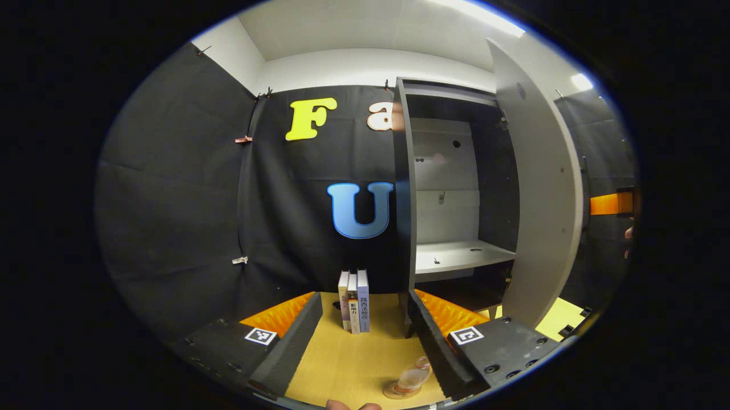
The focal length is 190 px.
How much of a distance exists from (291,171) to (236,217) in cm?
40.6

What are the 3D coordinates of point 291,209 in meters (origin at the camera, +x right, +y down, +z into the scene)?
(-0.371, 0.018, 0.878)

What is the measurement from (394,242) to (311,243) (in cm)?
42.0

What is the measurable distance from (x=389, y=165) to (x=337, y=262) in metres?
0.619

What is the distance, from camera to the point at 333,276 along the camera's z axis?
0.887 m

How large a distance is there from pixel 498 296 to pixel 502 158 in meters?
0.569

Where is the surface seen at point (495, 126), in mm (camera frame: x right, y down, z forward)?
(485, -338, 479)

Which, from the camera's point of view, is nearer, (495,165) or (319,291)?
(495,165)

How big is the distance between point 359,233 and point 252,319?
2.633 feet

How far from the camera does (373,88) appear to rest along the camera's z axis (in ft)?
3.000

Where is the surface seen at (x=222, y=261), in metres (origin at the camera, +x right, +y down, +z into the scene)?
(-0.666, 0.289, 0.626)

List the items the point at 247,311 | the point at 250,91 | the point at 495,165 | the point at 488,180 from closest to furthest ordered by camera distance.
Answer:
the point at 495,165
the point at 488,180
the point at 247,311
the point at 250,91

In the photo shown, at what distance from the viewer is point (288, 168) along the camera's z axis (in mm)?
876

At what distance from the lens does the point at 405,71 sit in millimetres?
909

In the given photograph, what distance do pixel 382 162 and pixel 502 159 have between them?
0.569m

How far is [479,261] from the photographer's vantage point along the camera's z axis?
0.441 metres

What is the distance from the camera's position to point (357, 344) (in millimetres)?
459

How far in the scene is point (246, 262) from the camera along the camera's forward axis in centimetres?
78.8

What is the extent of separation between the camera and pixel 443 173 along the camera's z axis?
0.709 m

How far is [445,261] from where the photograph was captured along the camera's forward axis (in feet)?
1.618

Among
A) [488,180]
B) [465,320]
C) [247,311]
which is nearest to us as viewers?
[465,320]

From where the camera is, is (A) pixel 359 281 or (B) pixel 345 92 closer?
(A) pixel 359 281
